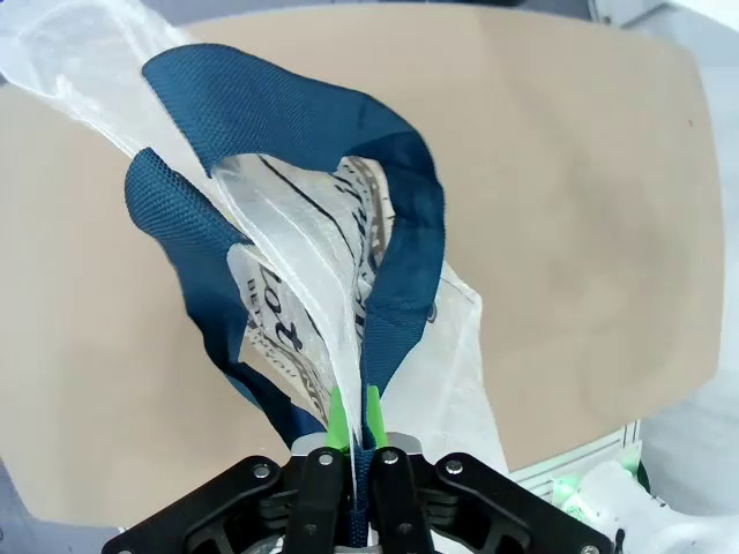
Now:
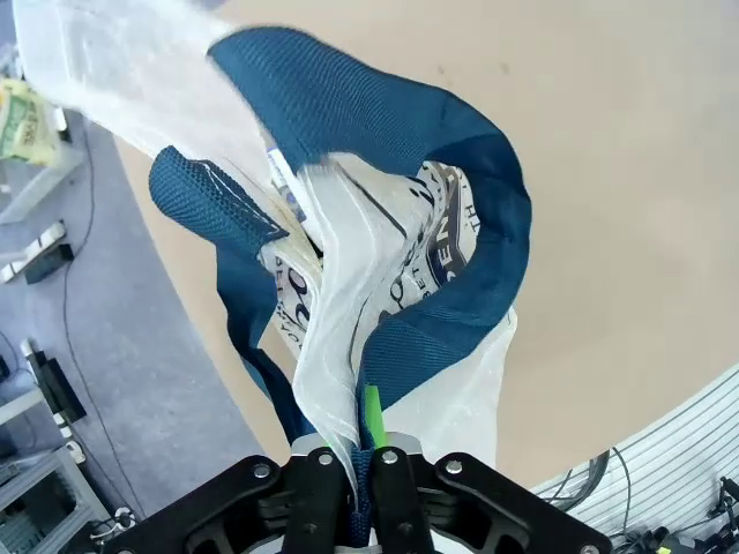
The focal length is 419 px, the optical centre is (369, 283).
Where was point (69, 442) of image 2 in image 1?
out of view
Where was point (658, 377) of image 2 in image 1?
hidden
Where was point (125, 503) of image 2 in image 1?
out of view
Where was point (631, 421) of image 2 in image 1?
hidden
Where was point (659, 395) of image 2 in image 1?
hidden
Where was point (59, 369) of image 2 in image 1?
out of view
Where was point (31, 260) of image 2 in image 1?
out of view
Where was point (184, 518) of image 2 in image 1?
on the gripper
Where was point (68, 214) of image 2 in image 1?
out of view
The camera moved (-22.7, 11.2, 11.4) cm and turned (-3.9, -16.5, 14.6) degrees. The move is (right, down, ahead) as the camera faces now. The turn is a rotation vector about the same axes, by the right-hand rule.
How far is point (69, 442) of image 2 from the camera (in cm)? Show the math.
Same point in image 1: out of view, so can't triangulate
Depth by eye ≈ 140.8 cm
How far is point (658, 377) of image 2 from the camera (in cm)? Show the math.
Same point in image 1: hidden, so can't triangulate
Depth by eye ≈ 38.3 cm
